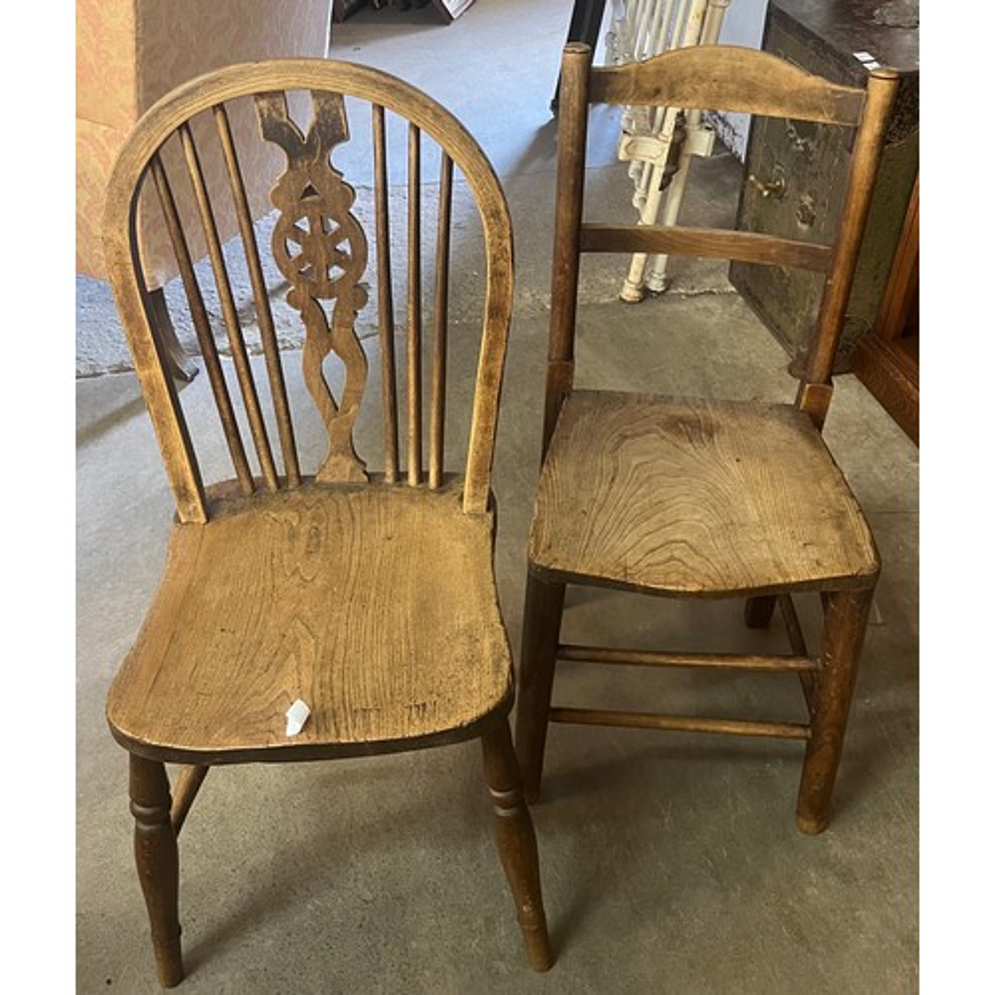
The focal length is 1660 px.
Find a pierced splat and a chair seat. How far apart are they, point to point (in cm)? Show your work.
Pierced splat: pixel (323, 265), depth: about 170.7 cm
Chair seat: pixel (319, 629), depth: about 163.5 cm
Offset in the image plane: about 36.8 cm
Depth offset = 170.7 - 163.5 = 7.2 cm
Total distance = sqrt(offset in the image plane^2 + depth offset^2) = sqrt(36.8^2 + 7.2^2) = 37.5 cm
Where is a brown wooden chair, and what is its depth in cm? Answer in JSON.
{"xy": [327, 530], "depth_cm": 175.1}
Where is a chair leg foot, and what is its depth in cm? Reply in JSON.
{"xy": [832, 705], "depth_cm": 183.0}
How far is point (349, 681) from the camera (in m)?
1.58
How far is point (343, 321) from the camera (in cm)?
172.7
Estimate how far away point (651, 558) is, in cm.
170.2
